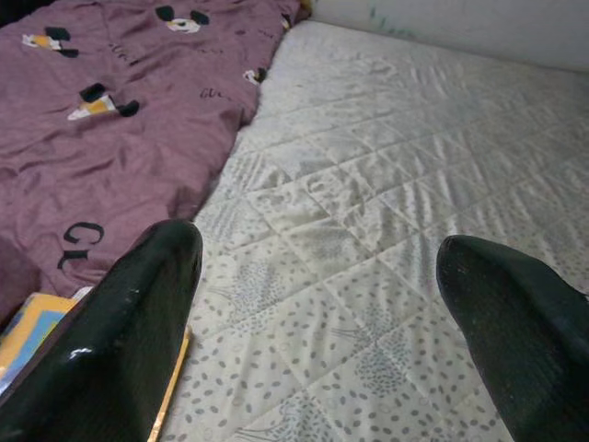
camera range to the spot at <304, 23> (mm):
1169
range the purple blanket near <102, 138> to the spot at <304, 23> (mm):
826
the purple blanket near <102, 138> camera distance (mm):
589
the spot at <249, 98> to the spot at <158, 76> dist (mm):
198
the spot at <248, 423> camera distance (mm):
349
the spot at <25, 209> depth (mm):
464
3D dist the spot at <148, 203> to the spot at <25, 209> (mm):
146
